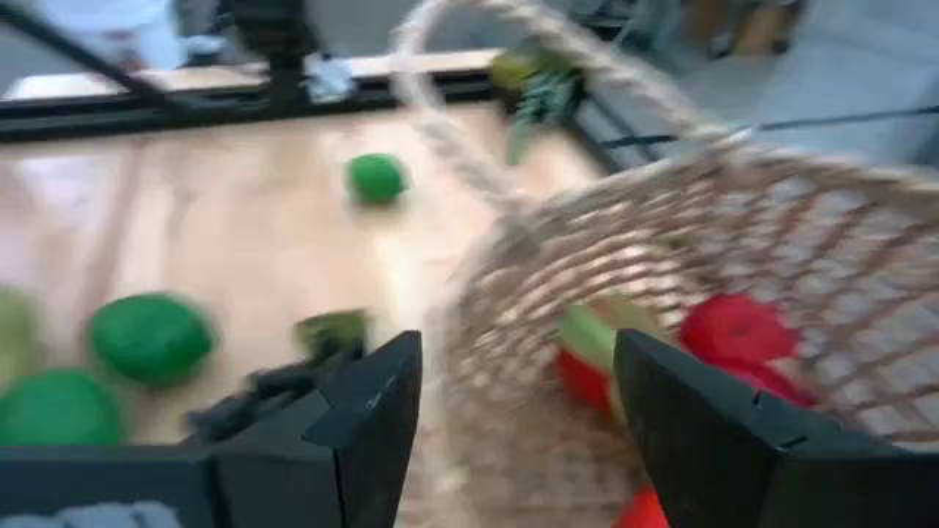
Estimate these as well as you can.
[INFO] end effector to the basket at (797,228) axial: 6.3 inches
[INFO] the basket side relative to gripper (left/right): right
